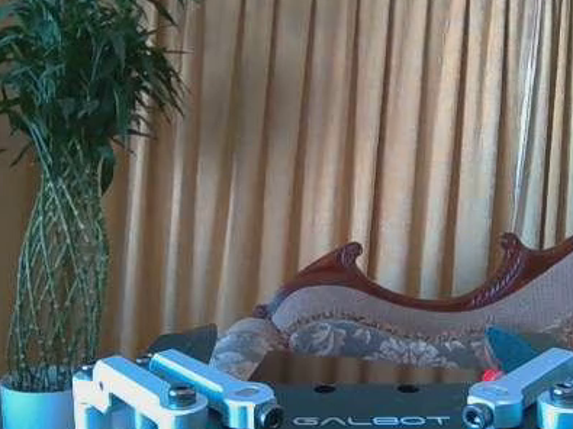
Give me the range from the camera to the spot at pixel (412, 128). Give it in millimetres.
2526
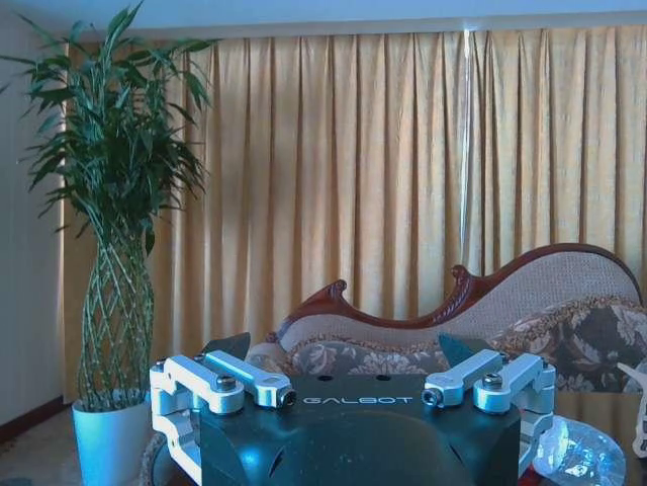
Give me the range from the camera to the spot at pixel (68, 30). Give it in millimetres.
2272
